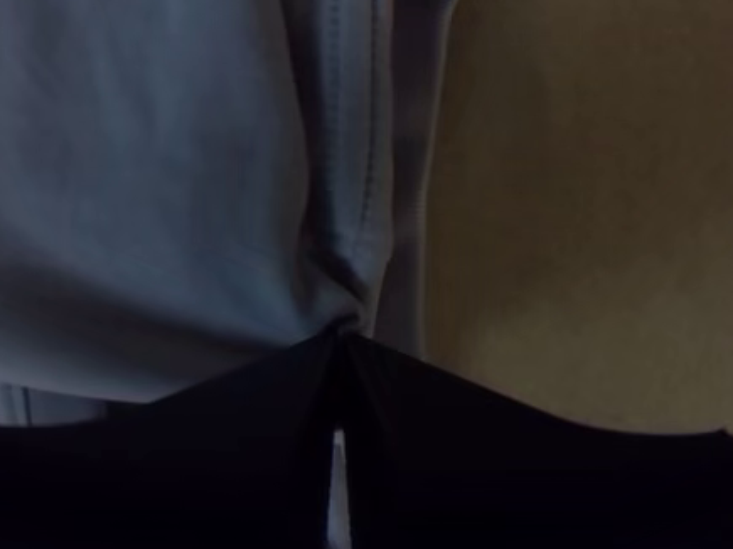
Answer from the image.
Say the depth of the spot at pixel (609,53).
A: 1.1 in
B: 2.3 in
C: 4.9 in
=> C
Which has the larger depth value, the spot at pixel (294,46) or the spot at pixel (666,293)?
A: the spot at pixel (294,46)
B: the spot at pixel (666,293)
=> B
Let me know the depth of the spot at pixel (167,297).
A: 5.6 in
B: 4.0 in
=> B
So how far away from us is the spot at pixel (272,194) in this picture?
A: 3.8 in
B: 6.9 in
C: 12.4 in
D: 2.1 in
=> A
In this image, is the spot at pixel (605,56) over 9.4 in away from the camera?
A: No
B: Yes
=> A
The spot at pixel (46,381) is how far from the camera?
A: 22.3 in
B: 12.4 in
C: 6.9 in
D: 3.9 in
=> D
